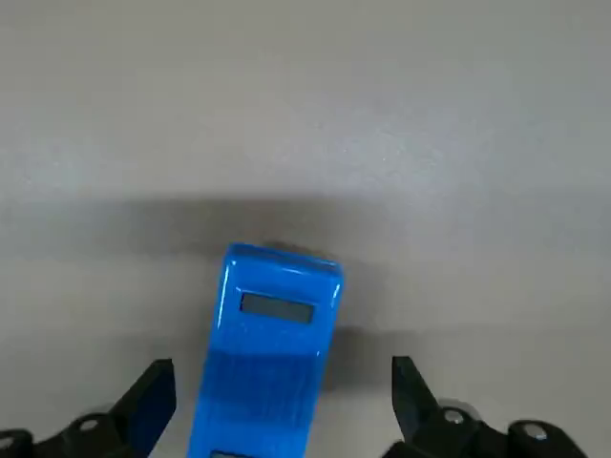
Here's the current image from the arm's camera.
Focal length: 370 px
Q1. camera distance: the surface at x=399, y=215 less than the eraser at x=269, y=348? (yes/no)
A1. no

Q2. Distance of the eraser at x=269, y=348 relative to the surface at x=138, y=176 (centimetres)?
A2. 10.4 cm

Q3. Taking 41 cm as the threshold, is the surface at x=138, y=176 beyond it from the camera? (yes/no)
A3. no

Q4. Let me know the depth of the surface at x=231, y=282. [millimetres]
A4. 152 mm

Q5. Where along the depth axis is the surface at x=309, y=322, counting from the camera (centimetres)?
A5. 15.4 cm

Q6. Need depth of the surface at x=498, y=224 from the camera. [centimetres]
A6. 18.1 cm

